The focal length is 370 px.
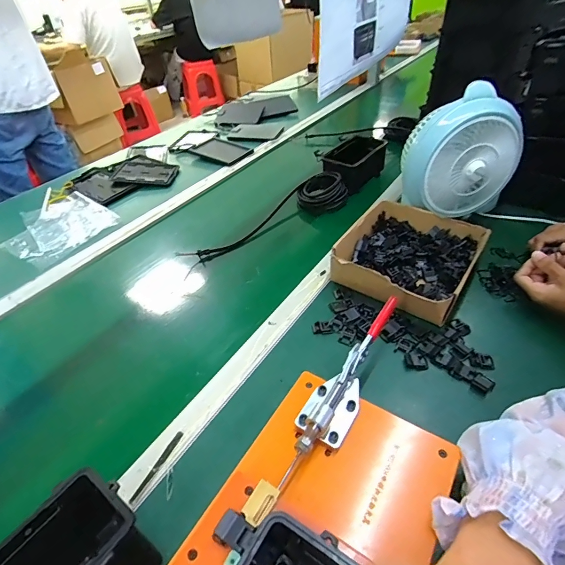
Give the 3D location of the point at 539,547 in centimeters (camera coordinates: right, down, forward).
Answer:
(17.4, 17.9, 25.2)

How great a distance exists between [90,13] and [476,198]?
102.04 inches

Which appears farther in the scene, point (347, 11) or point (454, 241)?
point (454, 241)

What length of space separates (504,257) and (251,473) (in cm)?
61.6

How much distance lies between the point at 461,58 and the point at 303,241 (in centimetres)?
50.2

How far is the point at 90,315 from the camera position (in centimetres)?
162.3

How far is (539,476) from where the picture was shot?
28.6cm

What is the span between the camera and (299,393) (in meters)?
0.42

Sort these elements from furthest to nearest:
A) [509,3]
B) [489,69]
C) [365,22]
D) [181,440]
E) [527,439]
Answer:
1. [489,69]
2. [509,3]
3. [365,22]
4. [181,440]
5. [527,439]

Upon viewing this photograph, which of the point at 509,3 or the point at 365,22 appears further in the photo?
the point at 509,3

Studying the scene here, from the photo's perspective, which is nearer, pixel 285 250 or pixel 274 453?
pixel 274 453

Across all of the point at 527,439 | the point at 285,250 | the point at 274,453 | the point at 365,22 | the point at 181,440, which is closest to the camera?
the point at 527,439

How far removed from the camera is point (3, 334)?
145.2 centimetres

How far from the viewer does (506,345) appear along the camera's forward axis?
544 mm

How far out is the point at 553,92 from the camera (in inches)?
29.44

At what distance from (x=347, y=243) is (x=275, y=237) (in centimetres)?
33.5

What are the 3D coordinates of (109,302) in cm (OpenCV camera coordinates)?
(-76.1, 8.6, 164.4)

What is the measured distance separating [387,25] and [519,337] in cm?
51.8

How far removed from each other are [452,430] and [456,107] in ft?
1.71

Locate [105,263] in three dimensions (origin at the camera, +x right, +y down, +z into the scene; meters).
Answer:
(-0.742, -0.078, 1.569)

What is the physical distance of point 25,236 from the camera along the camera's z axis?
2.699ft

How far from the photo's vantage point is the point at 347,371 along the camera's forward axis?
1.295 feet

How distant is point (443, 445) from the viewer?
14.49 inches
